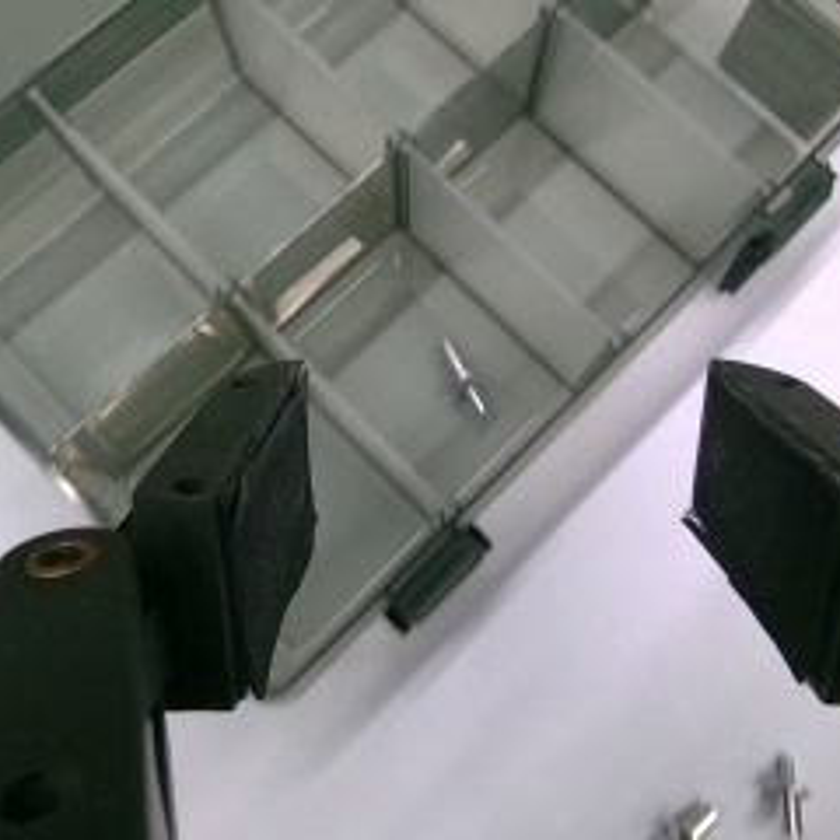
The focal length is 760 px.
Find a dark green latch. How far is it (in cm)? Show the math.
Location: (439, 579)
Edges: (388, 619), (477, 530)
Size in the image = √((477 - 388)² + (619 - 530)²) = 126 px
Real size ≈ 2.5 cm
Depth = focal length × real size / size in the image = 760 × 2.5 / 126 = 15.1 cm
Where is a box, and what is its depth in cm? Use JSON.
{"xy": [155, 173], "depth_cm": 19.9}
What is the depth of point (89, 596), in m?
0.07
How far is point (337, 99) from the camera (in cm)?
17.0
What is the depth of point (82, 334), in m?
0.19
